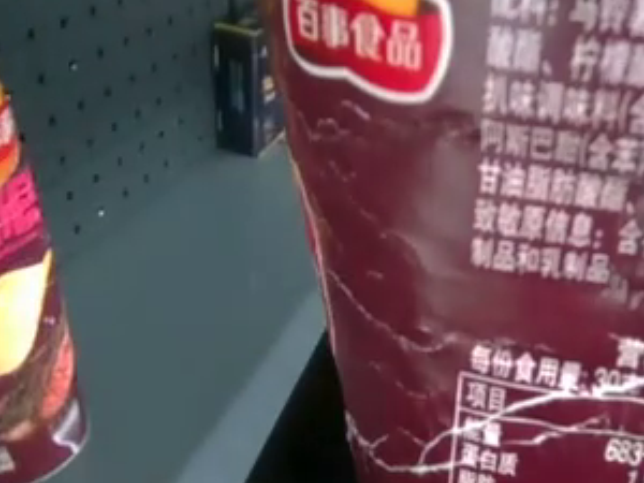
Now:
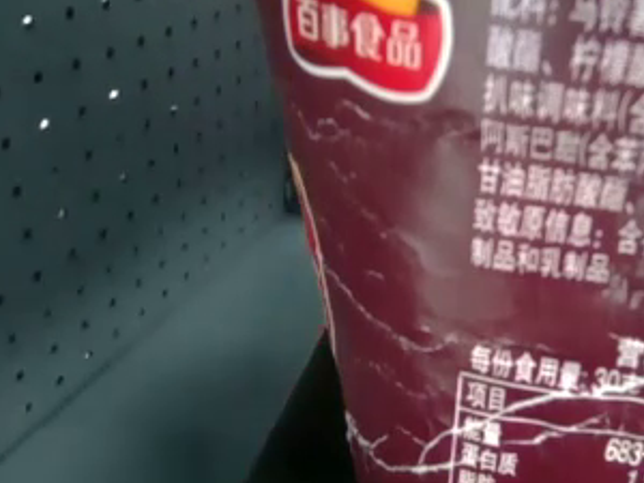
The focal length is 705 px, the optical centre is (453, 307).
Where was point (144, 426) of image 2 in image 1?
hidden
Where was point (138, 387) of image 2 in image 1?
hidden
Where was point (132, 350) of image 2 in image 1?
hidden
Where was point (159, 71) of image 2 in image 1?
out of view
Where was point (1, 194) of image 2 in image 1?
out of view
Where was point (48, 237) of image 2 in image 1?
out of view
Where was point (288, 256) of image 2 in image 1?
[221, 192]
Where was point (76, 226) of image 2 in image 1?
out of view
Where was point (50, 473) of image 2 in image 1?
out of view
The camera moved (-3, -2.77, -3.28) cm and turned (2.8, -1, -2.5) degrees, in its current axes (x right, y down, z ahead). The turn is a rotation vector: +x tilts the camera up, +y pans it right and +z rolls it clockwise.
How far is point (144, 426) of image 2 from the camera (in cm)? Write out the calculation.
Same point in image 1: hidden, so can't triangulate
Depth by eye ~ 40.4 cm
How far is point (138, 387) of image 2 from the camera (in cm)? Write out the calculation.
Same point in image 1: hidden, so can't triangulate
Depth by eye ~ 42.5 cm
